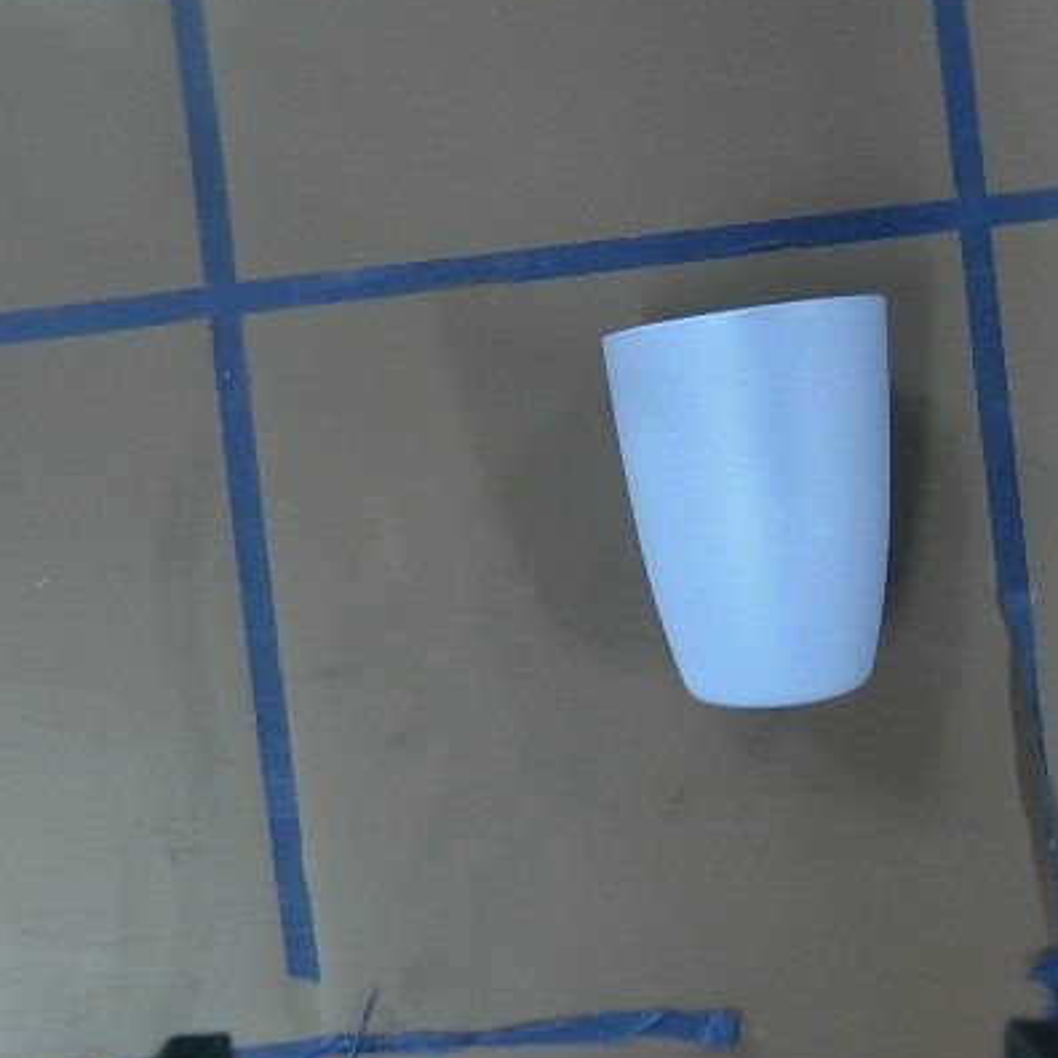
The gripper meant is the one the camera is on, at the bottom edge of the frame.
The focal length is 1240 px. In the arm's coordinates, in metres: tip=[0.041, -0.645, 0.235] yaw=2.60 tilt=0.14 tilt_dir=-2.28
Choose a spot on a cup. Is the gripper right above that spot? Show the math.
Cup: pixel (754, 498)
Going straight down, the gripper lands at: (549, 812)
Gap right in the image ≈ 0.053 m
Gap up in the image ≈ 0.090 m
Image right, in the arm's axes = (cos(yaw), sin(yaw)) = (cos(2.60), sin(2.60)) = (-0.857, 0.516)
Image up, in the arm's axes = (-sin(yaw), cos(yaw)) = (-0.516, -0.857)
Move = gap right × image right + gap up × image up = 0.053 × (-0.857, 0.516) + 0.090 × (-0.516, -0.857) = (-0.092, -0.050) m
Goal = tip + move = (0.041, -0.645) + (-0.092, -0.050) = (-0.051, -0.695) m
Distance to move = √((-0.092)² + (-0.050)²) = 0.105 m
Lined up (within 0.02 m)? 0.105 ≥ 0.02, so no
